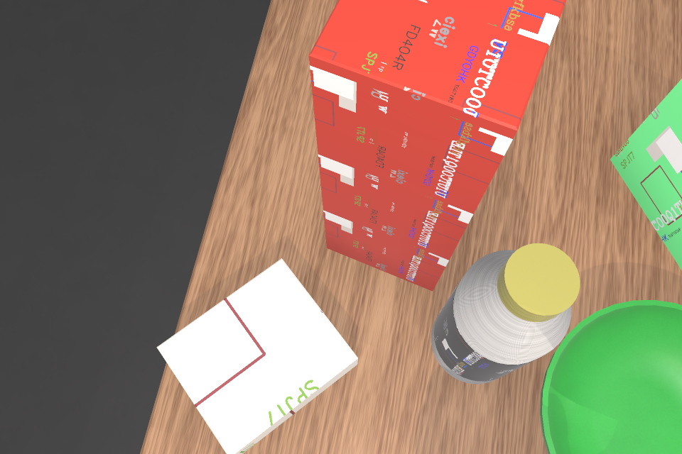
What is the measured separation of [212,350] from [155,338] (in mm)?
710

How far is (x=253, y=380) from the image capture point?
345 millimetres

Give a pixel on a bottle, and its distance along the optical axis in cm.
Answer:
[506,313], 26.2 cm

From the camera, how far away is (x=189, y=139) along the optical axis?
3.743 ft

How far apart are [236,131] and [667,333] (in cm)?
30.2

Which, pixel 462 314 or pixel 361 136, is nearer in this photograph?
pixel 361 136

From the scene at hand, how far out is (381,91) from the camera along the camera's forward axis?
0.686 ft

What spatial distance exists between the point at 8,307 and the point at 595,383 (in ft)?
3.190

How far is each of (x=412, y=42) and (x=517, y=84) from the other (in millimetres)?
38

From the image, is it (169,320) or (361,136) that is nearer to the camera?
(361,136)

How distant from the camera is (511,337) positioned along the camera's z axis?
0.268m

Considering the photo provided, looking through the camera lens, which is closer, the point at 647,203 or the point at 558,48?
the point at 647,203

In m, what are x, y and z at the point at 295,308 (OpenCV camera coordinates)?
(-0.027, 0.047, 0.360)

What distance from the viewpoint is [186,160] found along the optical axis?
1126 millimetres

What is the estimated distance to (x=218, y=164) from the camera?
3.682ft

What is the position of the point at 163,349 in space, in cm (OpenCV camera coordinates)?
(-10.1, 7.0, 35.2)

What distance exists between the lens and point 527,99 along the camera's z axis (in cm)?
20.1

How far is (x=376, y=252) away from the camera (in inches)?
14.46
